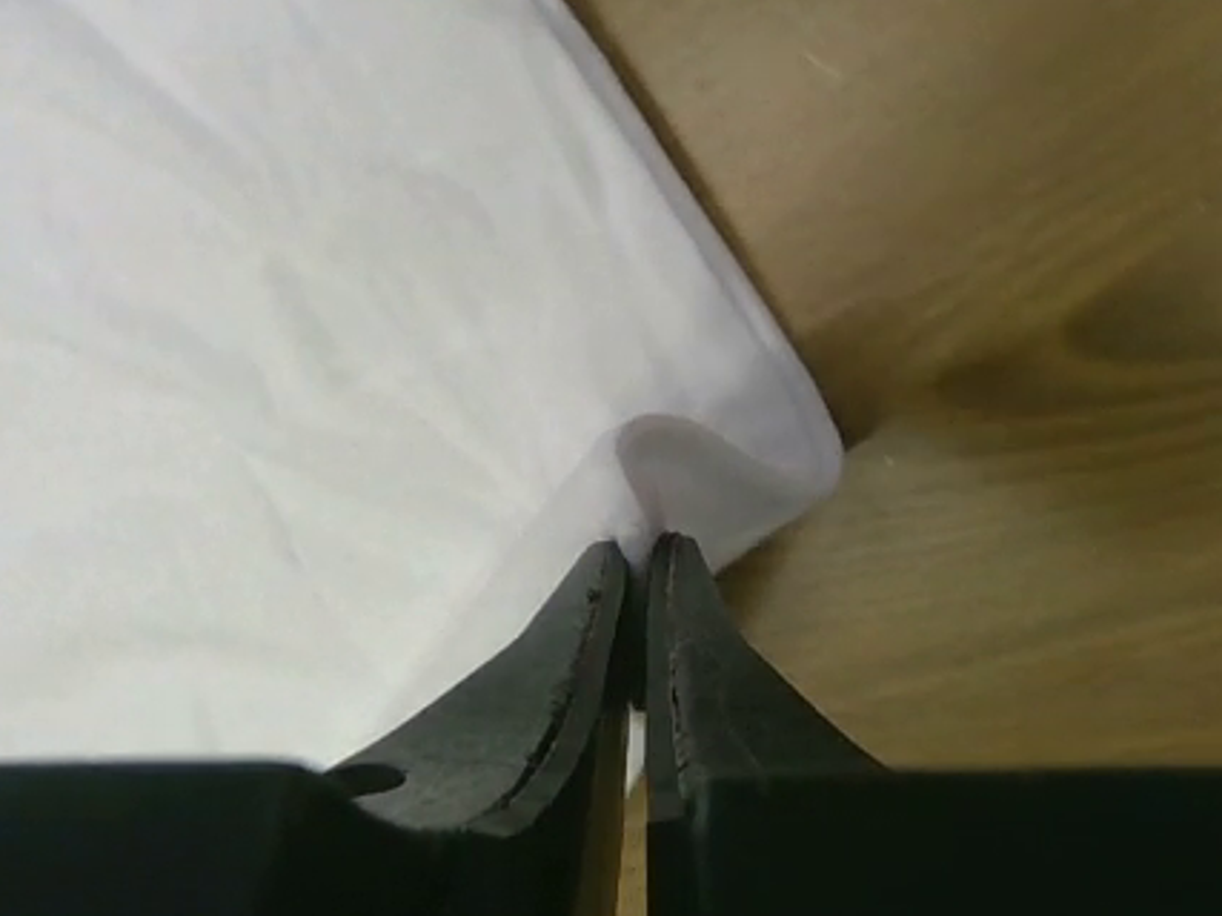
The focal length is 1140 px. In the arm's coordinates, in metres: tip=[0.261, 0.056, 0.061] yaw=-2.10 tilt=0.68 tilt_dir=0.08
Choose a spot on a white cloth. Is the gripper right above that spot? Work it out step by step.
White cloth: pixel (241, 281)
Spot straight below the gripper: (737, 478)
Gap right in the picture ≈ -0.099 m
Gap up in the picture ≈ 0.024 m
Picture right, in the arm's axes = (cos(yaw), sin(yaw)) = (cos(-2.10), sin(-2.10)) = (-0.505, -0.863)
Picture up, in the arm's axes = (-sin(yaw), cos(yaw)) = (0.863, -0.505)
Move = gap right × picture right + gap up × picture up = -0.099 × (-0.505, -0.863) + 0.024 × (0.863, -0.505) = (0.071, 0.073) m
Goal = tip + move = (0.261, 0.056) + (0.071, 0.073) = (0.332, 0.129) m
Distance to move = √(0.071² + 0.073²) = 0.102 m
Lined up (within 0.02 m)? 0.102 ≥ 0.02, so no
